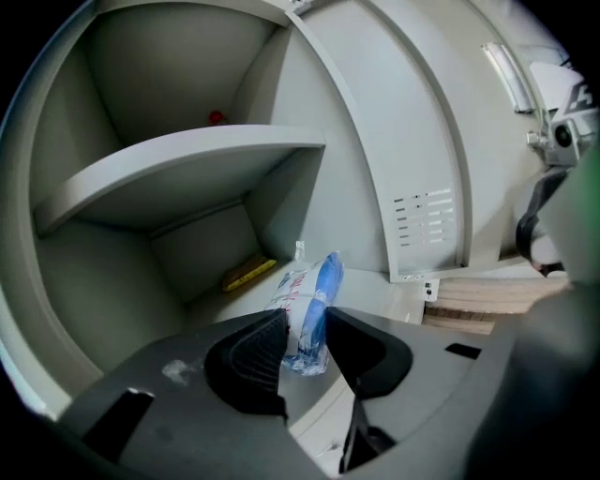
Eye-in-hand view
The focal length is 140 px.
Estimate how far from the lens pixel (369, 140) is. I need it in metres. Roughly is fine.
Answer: Looks like 0.11 m.
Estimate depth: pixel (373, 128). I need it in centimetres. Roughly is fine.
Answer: The depth is 12 cm.
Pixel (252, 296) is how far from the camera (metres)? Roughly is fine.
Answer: It's 0.24 m away.
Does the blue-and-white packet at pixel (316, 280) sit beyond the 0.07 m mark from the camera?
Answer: yes
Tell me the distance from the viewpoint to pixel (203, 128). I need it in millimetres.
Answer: That's 75 mm.
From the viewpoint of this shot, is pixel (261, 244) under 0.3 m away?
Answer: no
